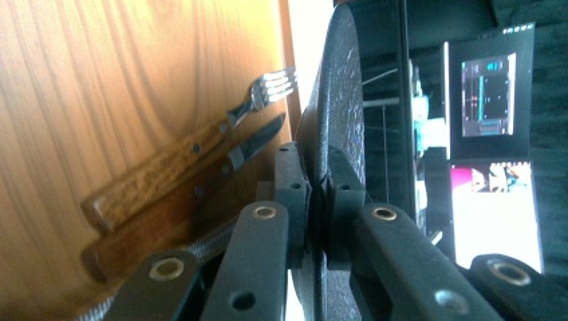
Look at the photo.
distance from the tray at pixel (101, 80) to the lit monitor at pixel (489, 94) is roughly 1.695 m
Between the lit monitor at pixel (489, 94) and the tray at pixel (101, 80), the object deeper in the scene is the lit monitor.
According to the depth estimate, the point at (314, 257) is 0.085 m from the camera.
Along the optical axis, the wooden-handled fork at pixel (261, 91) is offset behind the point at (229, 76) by 0.036 m.
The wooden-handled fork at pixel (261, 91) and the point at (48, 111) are 0.158 m apart.
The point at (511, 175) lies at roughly 1.464 m from the camera.
